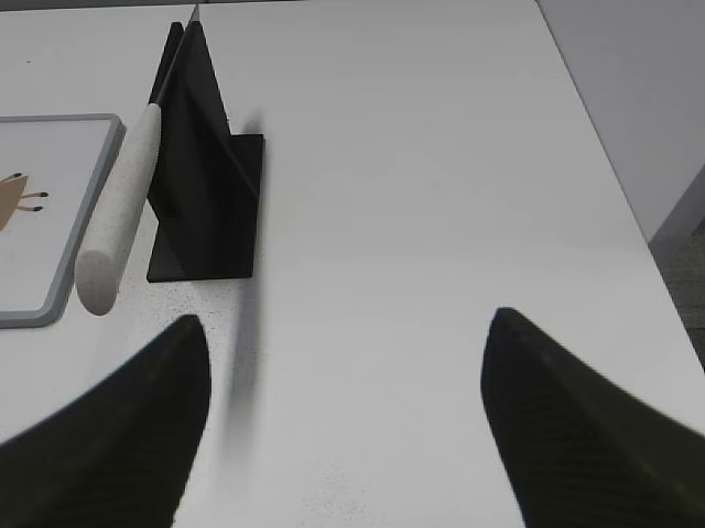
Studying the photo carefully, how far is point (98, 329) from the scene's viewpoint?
0.385m

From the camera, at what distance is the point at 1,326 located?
38.3 centimetres

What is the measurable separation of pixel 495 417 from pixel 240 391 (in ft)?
0.889

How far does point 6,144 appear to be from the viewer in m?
0.489

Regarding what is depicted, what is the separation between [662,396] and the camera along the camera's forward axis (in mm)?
350

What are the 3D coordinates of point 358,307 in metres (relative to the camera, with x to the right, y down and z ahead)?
(0.003, 0.046, 0.391)

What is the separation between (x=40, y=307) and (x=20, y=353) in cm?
3.4

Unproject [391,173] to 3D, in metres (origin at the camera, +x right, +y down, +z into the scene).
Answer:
(0.032, -0.062, 0.468)

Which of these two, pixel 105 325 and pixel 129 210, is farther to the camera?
pixel 105 325

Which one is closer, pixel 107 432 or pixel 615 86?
pixel 107 432

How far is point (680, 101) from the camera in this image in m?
0.378

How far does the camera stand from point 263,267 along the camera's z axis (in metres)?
0.413

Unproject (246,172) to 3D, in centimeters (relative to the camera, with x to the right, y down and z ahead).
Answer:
(-9.4, -6.2, 46.7)

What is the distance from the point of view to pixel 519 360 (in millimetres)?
102

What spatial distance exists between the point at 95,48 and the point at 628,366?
0.582 m

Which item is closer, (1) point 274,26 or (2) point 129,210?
(2) point 129,210

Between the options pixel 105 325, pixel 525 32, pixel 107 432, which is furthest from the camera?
pixel 525 32

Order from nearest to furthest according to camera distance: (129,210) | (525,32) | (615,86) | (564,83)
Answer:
(129,210) < (615,86) < (564,83) < (525,32)

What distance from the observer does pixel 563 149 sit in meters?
0.480

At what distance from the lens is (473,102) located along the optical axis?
520mm

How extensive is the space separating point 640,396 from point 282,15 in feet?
1.688

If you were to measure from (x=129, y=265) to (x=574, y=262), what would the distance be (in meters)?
0.339

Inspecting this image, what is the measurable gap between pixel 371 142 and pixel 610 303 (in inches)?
9.38
